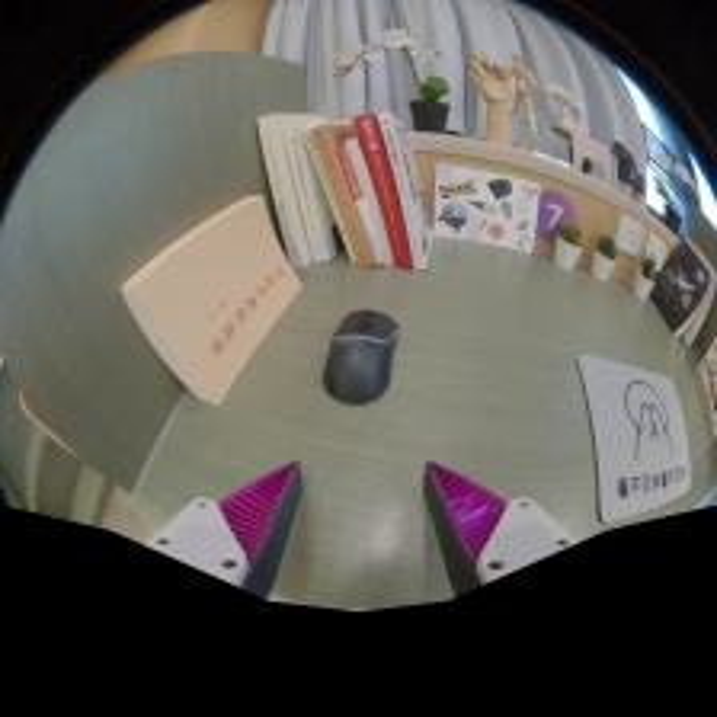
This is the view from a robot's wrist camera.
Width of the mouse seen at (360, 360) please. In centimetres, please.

Somewhere near 5.4 cm.

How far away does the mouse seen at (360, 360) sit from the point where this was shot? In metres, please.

0.240 m, roughly.

